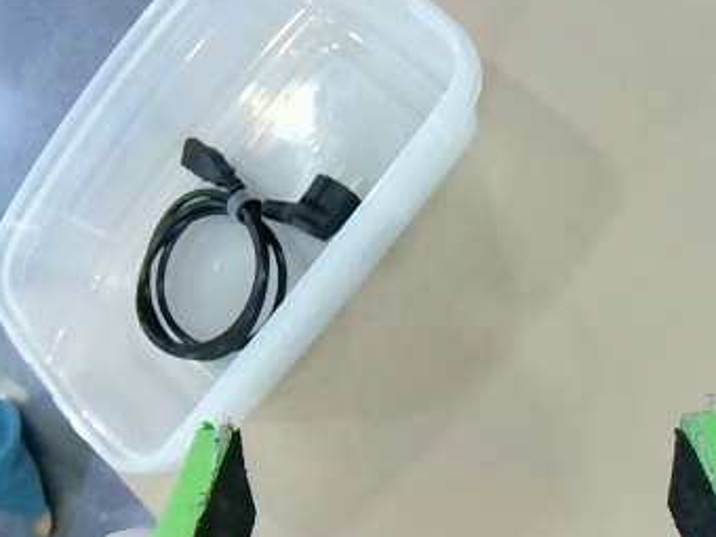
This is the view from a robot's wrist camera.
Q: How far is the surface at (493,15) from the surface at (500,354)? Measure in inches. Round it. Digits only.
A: 9
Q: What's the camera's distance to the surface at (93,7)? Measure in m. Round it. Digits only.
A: 1.79
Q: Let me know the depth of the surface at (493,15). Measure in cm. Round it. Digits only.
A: 51
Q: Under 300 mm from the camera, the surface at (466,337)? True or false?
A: false
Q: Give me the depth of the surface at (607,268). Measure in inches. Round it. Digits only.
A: 18
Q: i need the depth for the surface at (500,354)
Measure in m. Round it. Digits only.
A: 0.49
